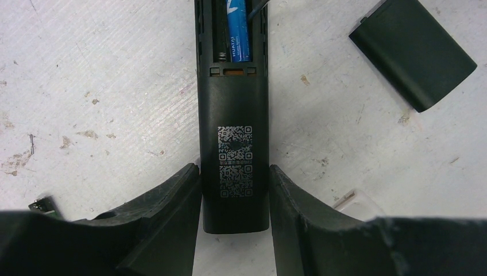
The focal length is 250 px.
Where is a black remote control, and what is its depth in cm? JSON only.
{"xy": [234, 109], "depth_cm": 13.5}
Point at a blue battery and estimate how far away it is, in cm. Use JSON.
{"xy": [238, 34], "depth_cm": 13.1}
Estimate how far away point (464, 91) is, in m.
0.15
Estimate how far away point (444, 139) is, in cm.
15.2
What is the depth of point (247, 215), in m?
0.14
